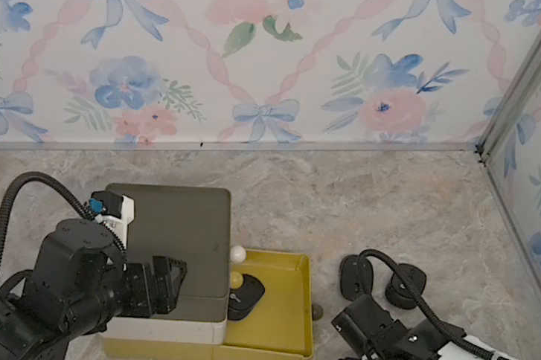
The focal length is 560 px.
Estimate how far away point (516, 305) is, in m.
0.997
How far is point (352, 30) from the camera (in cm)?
105.6
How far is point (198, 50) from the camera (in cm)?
108.9
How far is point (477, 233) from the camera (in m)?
1.095
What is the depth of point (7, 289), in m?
0.546
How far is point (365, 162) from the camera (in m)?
1.219
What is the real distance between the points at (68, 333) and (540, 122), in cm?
103.8
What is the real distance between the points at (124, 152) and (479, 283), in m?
0.759
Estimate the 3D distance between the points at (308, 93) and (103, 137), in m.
0.462
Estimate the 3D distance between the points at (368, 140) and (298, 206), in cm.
27.5
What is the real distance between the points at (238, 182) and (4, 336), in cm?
75.5
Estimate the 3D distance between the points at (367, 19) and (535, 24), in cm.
31.6
